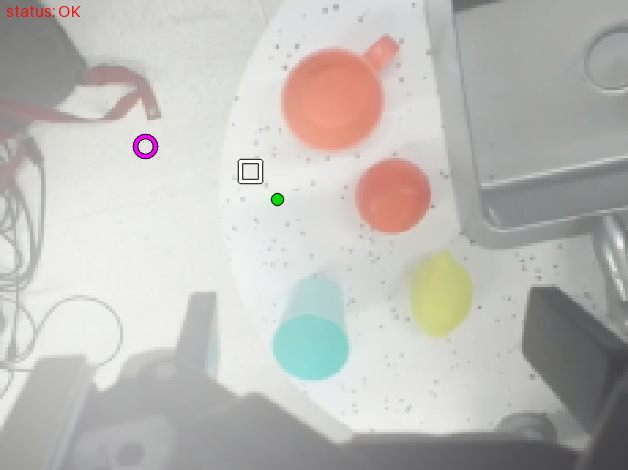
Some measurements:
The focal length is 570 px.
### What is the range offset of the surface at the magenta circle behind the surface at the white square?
The gap is 0.553 meters.

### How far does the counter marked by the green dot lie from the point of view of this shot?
Approximately 0.392 meters.

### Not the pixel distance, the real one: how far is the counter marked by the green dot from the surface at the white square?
About 0.027 meters, straight-line.

